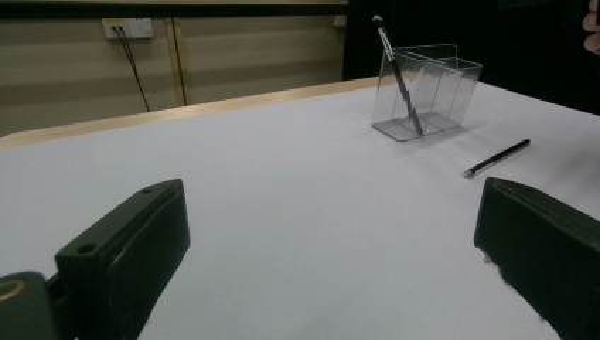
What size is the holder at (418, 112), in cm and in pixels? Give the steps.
Real size ≈ 12.6 cm
Edge pixels: (419, 137), (435, 46)
Apparent size = sqrt((435 - 419)^2 + (137 - 46)^2) = 92 px
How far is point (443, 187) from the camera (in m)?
0.305
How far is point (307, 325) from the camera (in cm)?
17.9
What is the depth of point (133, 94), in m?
1.343
